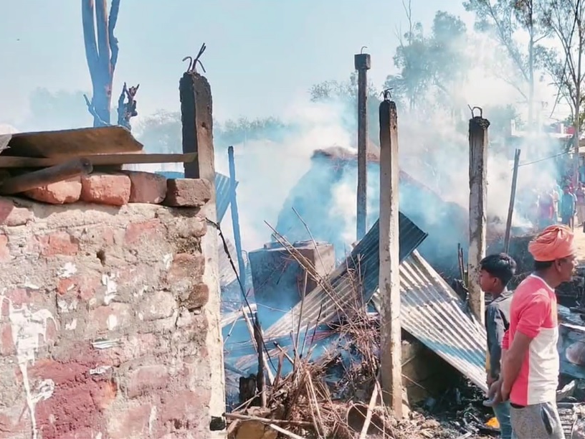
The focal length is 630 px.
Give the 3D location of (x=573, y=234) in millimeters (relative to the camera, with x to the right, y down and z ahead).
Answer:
(1563, 86, 3340)

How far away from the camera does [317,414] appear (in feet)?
15.5

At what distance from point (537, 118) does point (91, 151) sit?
31.0 meters

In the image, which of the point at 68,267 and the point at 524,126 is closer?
the point at 68,267

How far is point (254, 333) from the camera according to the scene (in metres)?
4.96

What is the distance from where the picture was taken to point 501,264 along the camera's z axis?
403cm

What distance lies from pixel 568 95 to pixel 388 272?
18.5 m

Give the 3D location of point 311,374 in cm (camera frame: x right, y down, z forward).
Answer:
(15, 121, 493)

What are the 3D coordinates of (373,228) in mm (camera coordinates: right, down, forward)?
(869, 96, 6671)

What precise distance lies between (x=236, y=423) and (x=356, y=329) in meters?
1.51

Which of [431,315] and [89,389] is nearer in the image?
[89,389]

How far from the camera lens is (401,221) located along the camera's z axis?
6654 millimetres

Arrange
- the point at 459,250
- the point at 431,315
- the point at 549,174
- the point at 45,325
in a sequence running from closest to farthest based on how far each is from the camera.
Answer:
the point at 45,325 < the point at 431,315 < the point at 459,250 < the point at 549,174

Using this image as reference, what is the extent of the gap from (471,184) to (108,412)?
16.4 ft

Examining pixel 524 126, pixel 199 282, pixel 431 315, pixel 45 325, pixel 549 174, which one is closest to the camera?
pixel 45 325

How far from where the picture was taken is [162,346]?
2721 mm

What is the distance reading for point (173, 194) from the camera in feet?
9.12

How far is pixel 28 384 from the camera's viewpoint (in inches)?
88.0

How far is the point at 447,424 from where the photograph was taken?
5.52 m

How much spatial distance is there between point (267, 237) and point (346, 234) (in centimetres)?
235

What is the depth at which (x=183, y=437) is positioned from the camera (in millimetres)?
2807

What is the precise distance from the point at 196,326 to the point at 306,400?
7.46ft
